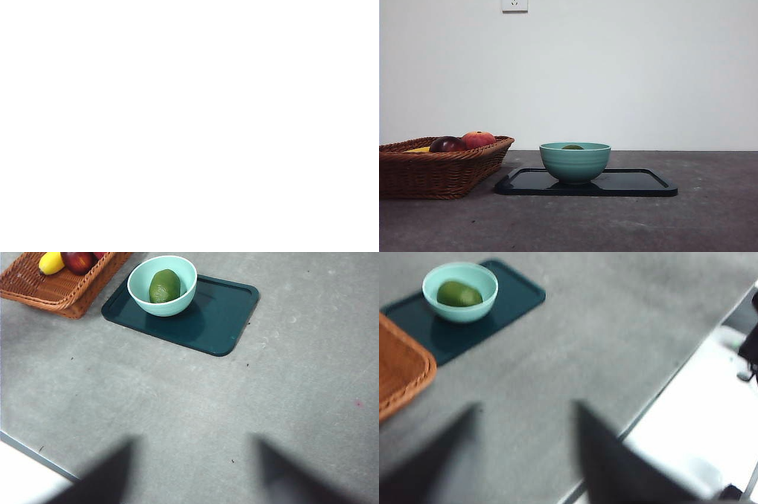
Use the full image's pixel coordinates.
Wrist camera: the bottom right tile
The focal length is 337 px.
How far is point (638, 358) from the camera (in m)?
0.551
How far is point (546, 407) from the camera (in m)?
0.475
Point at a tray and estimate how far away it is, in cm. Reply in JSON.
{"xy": [511, 292], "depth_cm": 63.9}
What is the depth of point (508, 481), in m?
0.401
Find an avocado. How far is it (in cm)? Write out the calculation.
Location: (460, 294)
Opposite edges: (437, 294), (479, 294)
Size in the image = 479 − 437 = 42 px
Physical size ≈ 7.1 cm
Distance = focal length × physical size ÷ size in the image = 337 × 7.1 ÷ 42 = 57.0 cm
